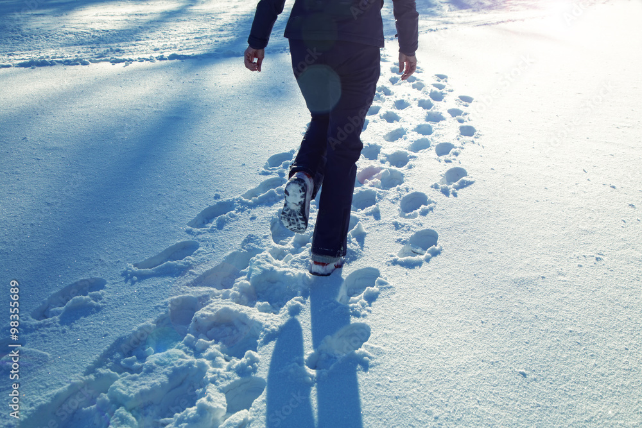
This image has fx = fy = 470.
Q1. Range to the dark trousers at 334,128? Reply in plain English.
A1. The camera is 1.63 m from the dark trousers at 334,128.

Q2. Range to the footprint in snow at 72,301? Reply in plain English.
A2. The camera is 1.67 m from the footprint in snow at 72,301.

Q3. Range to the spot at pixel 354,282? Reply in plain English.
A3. The camera is 1.79 m from the spot at pixel 354,282.

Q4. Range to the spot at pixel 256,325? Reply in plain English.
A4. The camera is 1.60 m from the spot at pixel 256,325.

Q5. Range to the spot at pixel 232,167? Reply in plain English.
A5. The camera is 2.39 m from the spot at pixel 232,167.

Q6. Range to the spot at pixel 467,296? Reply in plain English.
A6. The camera is 1.67 m from the spot at pixel 467,296.

